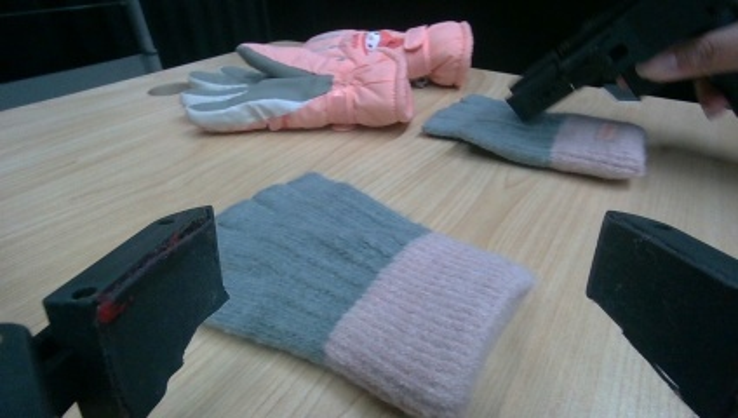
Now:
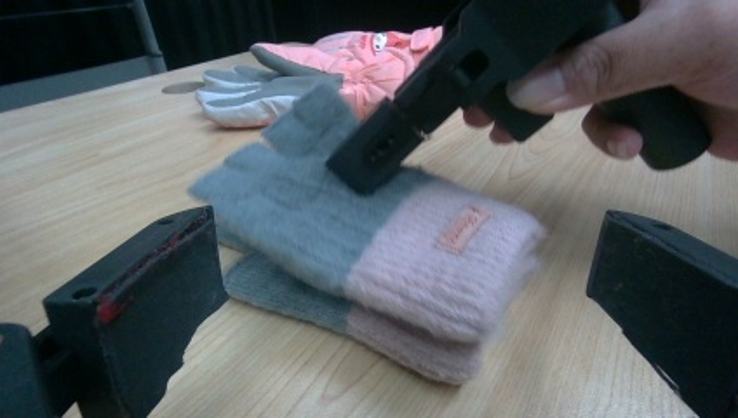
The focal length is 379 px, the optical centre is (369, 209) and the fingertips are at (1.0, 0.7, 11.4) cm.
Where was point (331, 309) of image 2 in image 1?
[308, 339]
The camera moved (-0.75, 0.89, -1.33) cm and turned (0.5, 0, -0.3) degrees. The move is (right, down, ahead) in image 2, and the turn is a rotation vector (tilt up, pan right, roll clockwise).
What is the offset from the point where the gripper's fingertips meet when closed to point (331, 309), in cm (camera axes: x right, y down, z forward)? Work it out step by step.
In image 1: (308, 339)
Lens distortion: small
With the camera's turn undone = (308, 339) rotated by (-0.5, 0, 0.3) degrees = (307, 342)
Shift in y = 342 − 309 = 33 px
Pixels from centre = 342 − 209 = 133 px
Depth = (focal length × move down − pixels from centre × move ahead) / shift = (379 × 0.89 − 133 × (-1.33)) / 33 = (337.31 − (-176.89)) / 33 = 514.2 / 33 = 15.6 cm
Right of the camera = (x − centre x) × depth / focal length = (331 − 369) × 15.6 / 379 = -1.6 cm
Down from the camera = (y − centre y) × depth / focal length = (309 − 209) × 15.6 / 379 = 4.1 cm
Offset = (right, down, depth) − fingertips = (-1.6, 4.1, 15.6) − (1.0, 0.7, 11.4) = (-2.6, 3.4, 4.2) cm
Would the fingertips close on that exact spot? no
